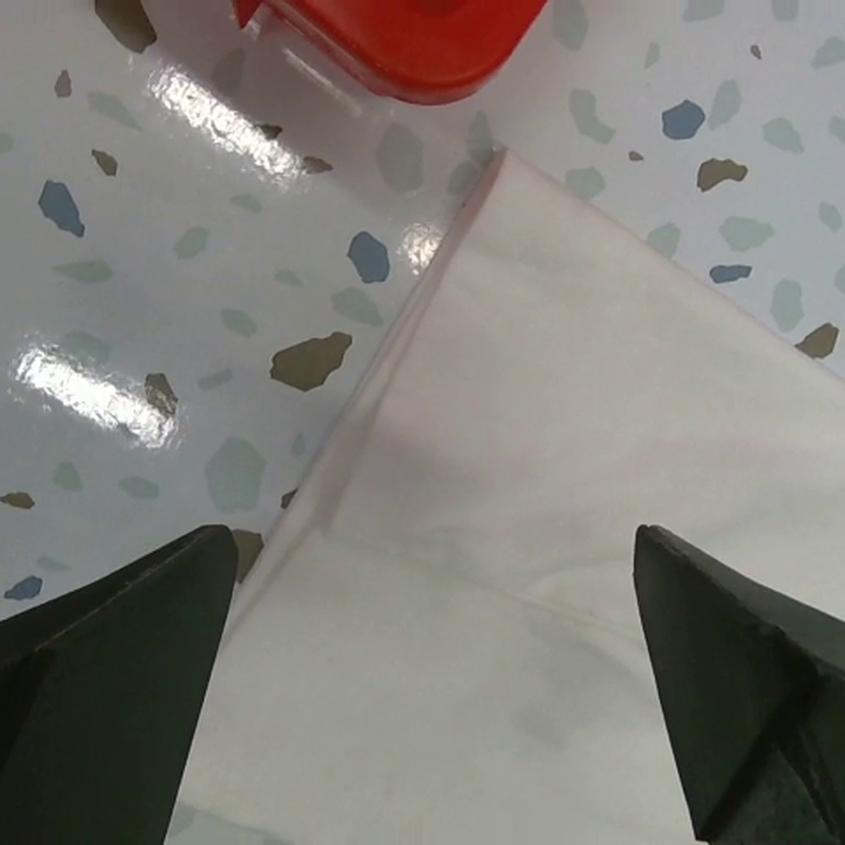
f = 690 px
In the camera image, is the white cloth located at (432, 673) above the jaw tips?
no
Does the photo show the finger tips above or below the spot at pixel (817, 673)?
above
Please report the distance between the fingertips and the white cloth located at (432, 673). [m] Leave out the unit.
0.111
